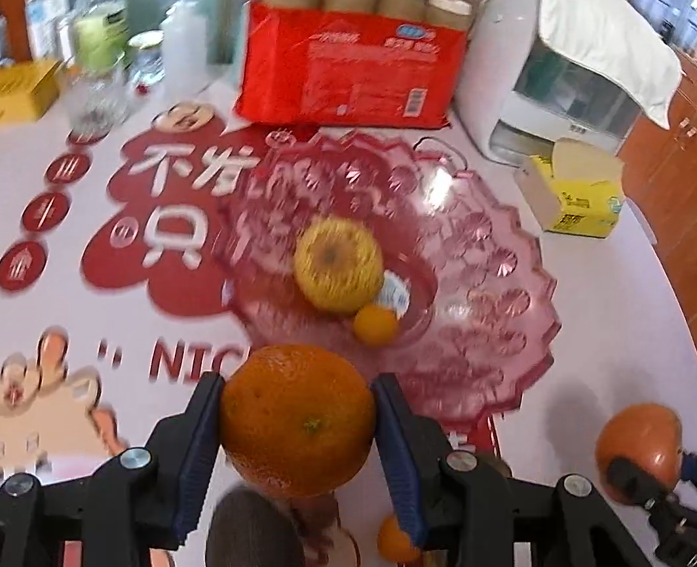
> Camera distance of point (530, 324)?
30.2 centimetres
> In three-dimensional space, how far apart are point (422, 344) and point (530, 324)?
9.2 centimetres
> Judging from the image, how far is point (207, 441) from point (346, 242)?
21.9 centimetres
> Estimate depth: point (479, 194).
37.1 centimetres
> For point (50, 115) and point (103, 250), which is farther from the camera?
Point (50, 115)
